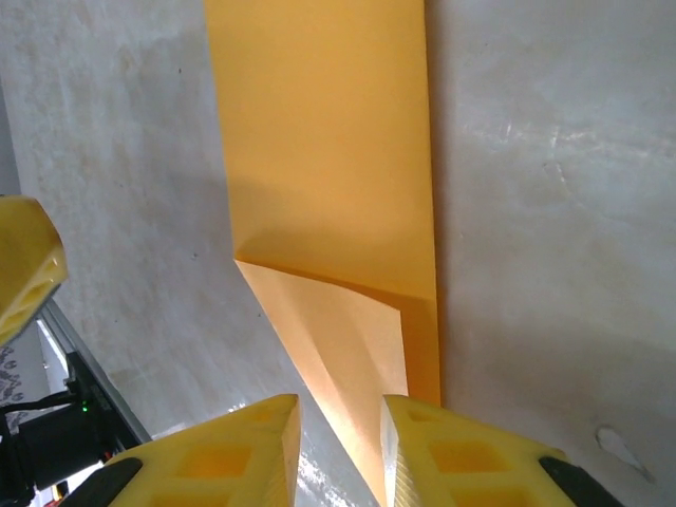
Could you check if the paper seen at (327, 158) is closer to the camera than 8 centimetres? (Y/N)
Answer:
N
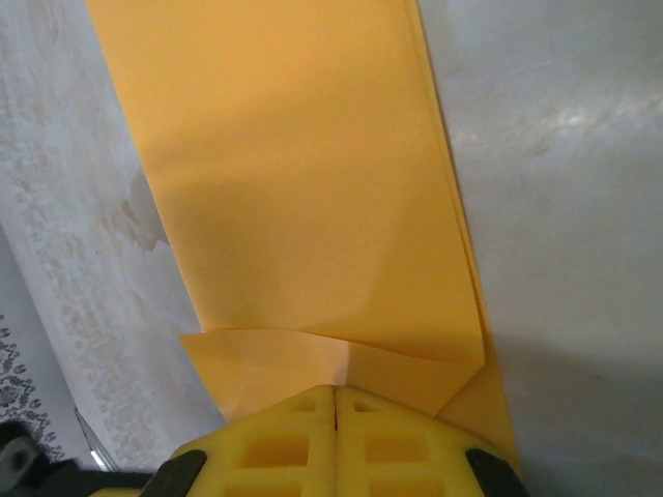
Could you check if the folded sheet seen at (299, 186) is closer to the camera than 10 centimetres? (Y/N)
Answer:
Y
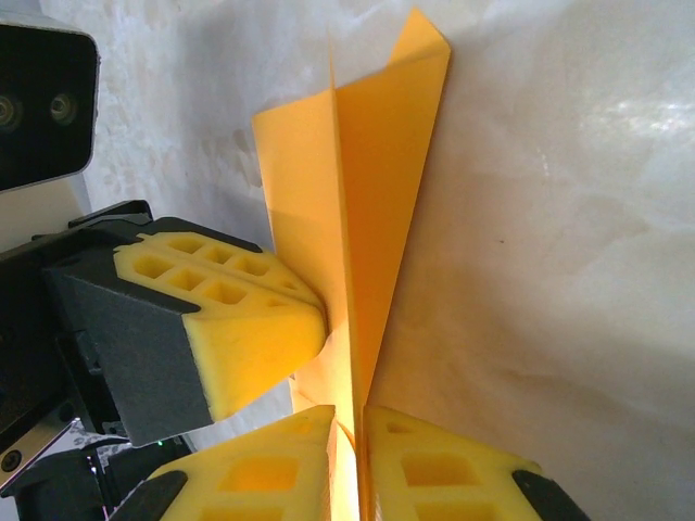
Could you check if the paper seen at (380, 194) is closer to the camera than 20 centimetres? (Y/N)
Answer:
Y
